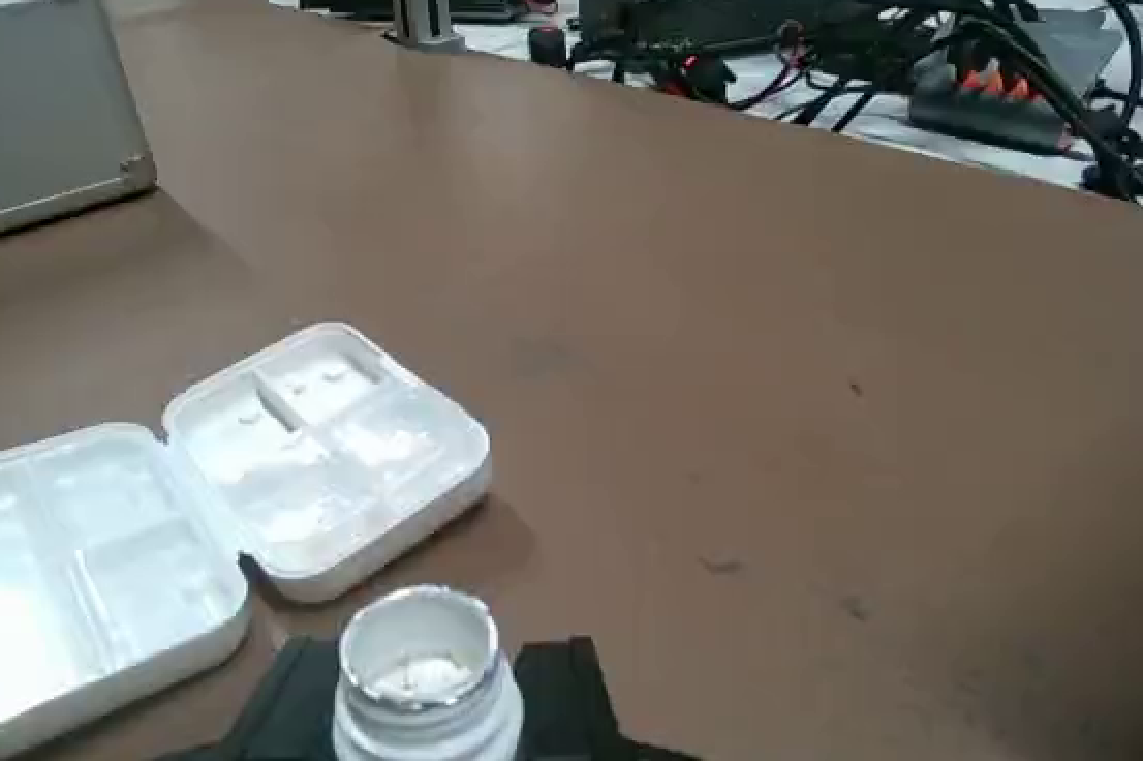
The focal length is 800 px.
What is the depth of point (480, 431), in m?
0.24
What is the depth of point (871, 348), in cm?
30.2
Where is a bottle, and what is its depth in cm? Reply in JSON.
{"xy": [430, 712], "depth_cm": 10.9}
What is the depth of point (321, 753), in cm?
11.3
